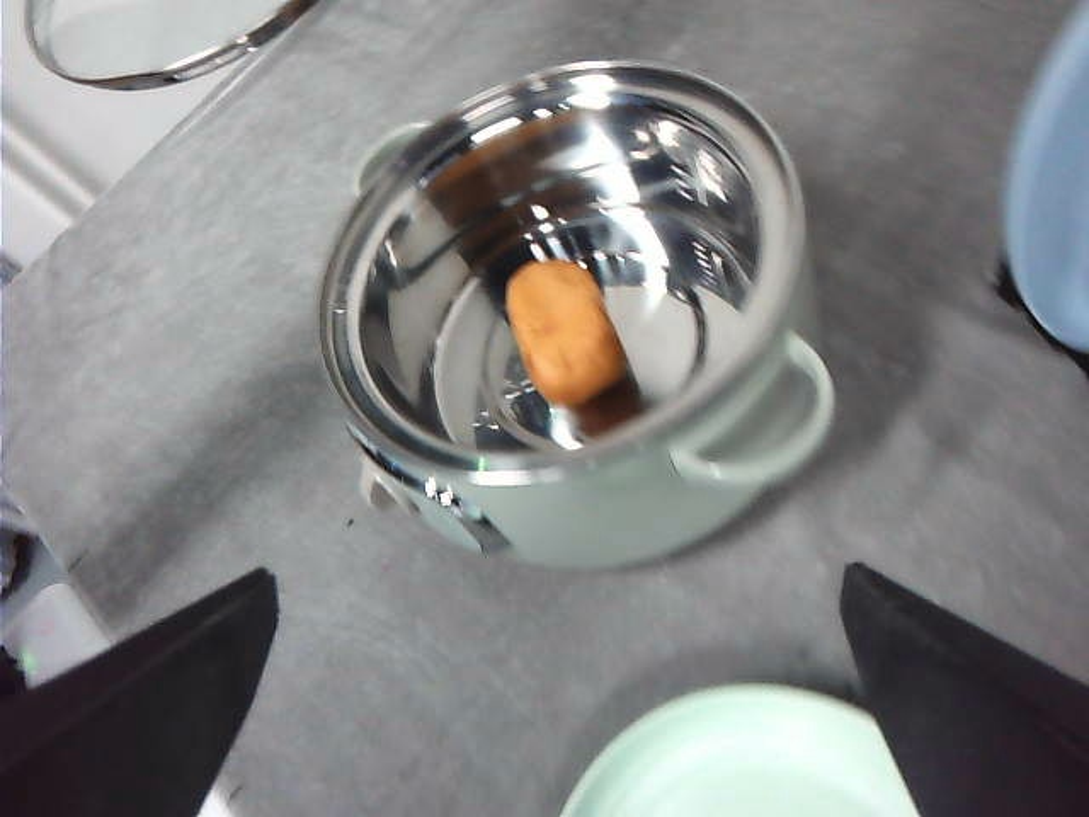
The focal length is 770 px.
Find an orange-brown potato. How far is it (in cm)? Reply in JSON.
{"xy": [565, 336], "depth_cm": 38.2}
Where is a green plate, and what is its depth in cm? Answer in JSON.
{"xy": [754, 749], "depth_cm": 35.0}
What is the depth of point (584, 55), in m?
0.628
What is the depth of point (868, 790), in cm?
33.1
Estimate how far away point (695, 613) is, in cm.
39.5
